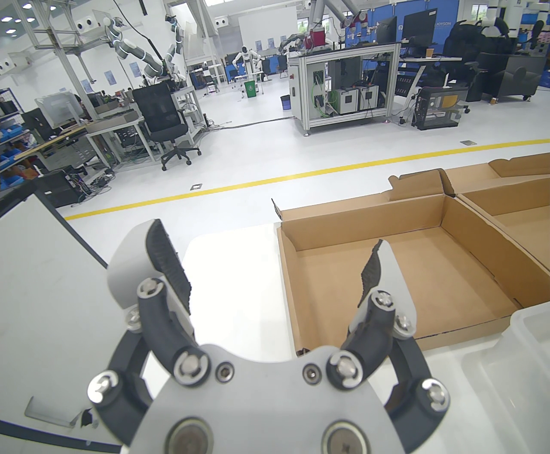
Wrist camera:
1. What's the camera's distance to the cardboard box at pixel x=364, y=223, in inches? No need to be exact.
From where the picture was taken, the cardboard box at pixel x=364, y=223 is about 15 in away.
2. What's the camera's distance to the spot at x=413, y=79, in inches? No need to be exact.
From where the picture was taken, the spot at x=413, y=79 is about 98 in away.
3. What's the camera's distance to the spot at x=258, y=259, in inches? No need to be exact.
From where the picture was taken, the spot at x=258, y=259 is about 16 in away.
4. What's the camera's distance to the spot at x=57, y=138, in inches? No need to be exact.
From where the picture was taken, the spot at x=57, y=138 is about 103 in away.
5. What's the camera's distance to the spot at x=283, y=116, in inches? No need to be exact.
From where the picture was taken, the spot at x=283, y=116 is about 145 in away.
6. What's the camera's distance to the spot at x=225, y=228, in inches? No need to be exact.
From where the picture was taken, the spot at x=225, y=228 is about 65 in away.
